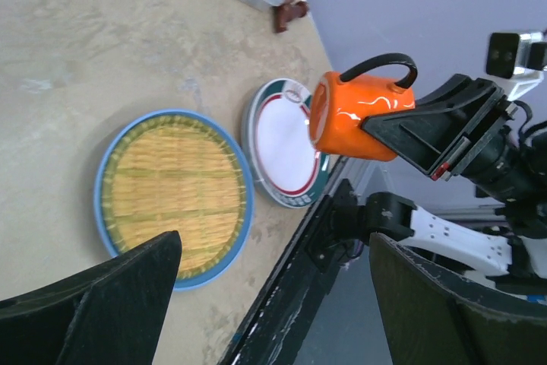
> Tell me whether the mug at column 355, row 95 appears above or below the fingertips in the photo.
Above
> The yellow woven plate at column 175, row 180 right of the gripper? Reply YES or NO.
NO
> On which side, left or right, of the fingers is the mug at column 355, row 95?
Right
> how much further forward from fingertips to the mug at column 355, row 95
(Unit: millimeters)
Approx. 178 mm
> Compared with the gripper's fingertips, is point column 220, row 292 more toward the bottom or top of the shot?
Bottom
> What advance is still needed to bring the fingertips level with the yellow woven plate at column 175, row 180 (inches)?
Approx. 6.6 in
